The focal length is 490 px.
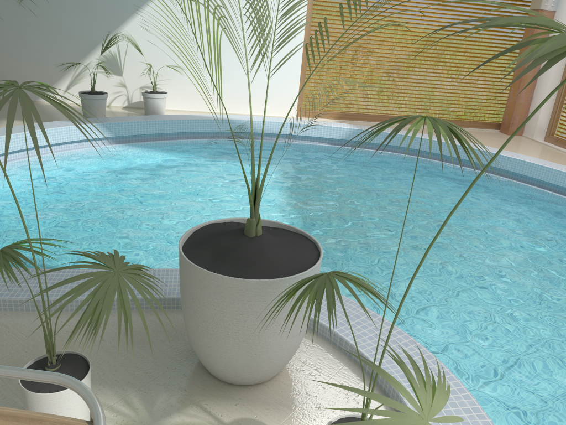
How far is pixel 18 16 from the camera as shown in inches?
302

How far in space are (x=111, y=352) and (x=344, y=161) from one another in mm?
5436

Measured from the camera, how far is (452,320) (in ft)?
11.5

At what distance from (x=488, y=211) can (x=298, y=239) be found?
13.6 feet

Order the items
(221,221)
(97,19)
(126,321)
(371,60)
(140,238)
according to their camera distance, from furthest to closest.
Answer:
(371,60), (97,19), (140,238), (221,221), (126,321)

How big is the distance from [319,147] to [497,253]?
397 cm

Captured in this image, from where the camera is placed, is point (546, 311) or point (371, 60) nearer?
point (546, 311)

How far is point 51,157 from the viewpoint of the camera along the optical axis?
6.26 m

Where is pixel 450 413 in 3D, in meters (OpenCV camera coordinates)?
(0.74, 0.88, 2.16)

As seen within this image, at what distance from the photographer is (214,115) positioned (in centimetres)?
803

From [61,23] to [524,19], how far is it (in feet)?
27.6

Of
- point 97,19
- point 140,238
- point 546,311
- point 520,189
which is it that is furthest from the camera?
point 97,19

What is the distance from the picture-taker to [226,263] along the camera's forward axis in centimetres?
208

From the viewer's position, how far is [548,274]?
14.3 feet

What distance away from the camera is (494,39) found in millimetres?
9330

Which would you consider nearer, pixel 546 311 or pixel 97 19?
pixel 546 311

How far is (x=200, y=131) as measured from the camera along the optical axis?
7.88 m

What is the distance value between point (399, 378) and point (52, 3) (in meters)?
7.90

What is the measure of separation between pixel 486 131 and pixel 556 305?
6.22 metres

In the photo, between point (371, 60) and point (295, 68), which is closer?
point (295, 68)

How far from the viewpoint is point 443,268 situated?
14.0 feet

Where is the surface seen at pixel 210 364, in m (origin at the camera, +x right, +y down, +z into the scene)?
(-0.33, 0.69, 2.23)

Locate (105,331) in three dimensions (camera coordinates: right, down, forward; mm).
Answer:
(-943, 634, 2609)
